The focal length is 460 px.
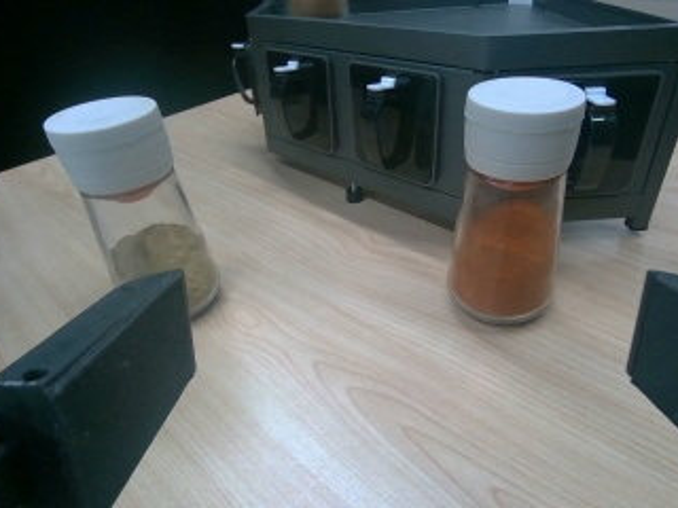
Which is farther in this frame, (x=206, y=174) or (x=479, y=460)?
(x=206, y=174)

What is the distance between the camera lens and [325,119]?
1.357 ft

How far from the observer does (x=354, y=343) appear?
28.9 cm

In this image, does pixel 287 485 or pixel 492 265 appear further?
pixel 492 265

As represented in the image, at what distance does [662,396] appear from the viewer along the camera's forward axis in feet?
0.281

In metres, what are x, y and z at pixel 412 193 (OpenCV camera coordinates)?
(0.061, -0.050, 0.379)

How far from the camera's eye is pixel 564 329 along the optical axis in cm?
27.8

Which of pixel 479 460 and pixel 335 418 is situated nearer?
pixel 479 460

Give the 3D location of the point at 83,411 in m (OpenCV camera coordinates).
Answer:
(-0.034, 0.021, 0.063)

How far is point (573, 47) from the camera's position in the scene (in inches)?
10.80

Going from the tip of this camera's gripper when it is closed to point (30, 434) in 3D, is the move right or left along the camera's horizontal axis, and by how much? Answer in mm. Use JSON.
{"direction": "left", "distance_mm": 54}

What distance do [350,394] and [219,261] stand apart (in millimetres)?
176

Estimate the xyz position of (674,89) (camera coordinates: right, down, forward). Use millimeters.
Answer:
(219, -107, 286)

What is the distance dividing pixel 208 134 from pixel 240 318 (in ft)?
1.262

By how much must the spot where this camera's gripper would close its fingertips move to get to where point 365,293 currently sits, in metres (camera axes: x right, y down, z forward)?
(0.003, 0.019, 0.217)

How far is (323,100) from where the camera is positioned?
0.403m

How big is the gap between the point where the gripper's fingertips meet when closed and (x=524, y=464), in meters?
0.154

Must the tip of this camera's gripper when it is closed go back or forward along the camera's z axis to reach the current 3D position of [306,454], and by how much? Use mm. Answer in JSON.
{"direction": "forward", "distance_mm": 120}

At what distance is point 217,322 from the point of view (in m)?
0.320

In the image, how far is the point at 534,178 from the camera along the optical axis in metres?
0.228

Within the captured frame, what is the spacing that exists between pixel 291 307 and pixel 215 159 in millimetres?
296

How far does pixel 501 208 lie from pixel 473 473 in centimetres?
13.5

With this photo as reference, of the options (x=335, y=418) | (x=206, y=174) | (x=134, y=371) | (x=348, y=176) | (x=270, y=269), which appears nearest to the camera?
(x=134, y=371)

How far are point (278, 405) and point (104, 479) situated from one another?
0.197 meters

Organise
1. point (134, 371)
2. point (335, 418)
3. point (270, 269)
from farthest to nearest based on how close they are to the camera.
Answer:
point (270, 269)
point (335, 418)
point (134, 371)

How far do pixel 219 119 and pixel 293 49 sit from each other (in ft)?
0.981

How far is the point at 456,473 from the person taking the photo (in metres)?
0.213
